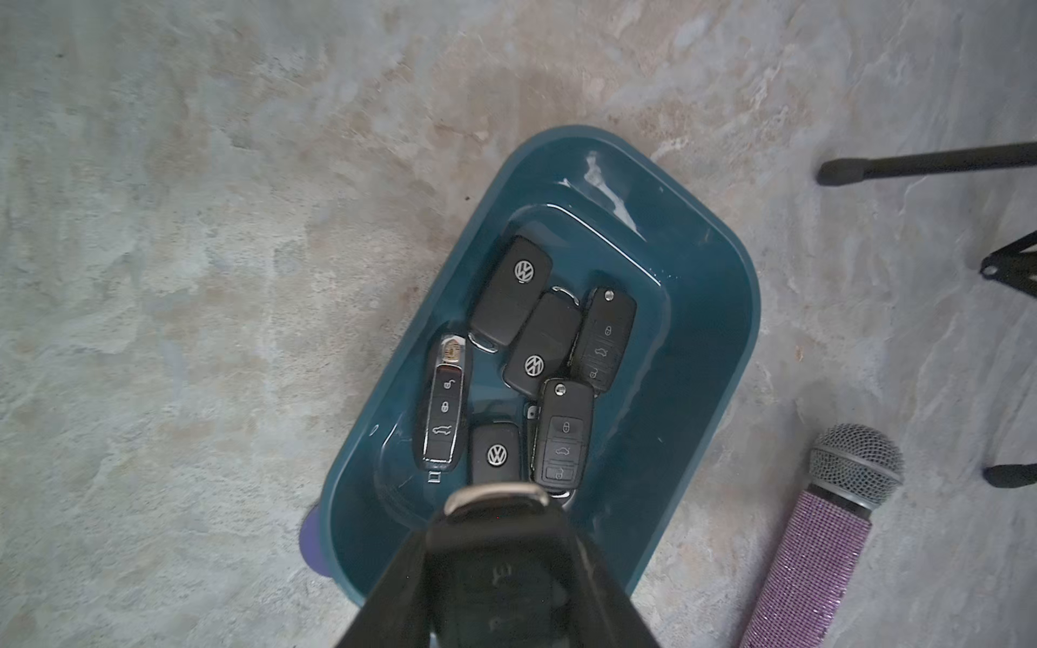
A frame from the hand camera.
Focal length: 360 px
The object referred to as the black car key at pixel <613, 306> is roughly 2.2 inches long.
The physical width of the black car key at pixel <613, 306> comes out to 1.2 inches.
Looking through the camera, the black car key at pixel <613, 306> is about 8.8 inches away.
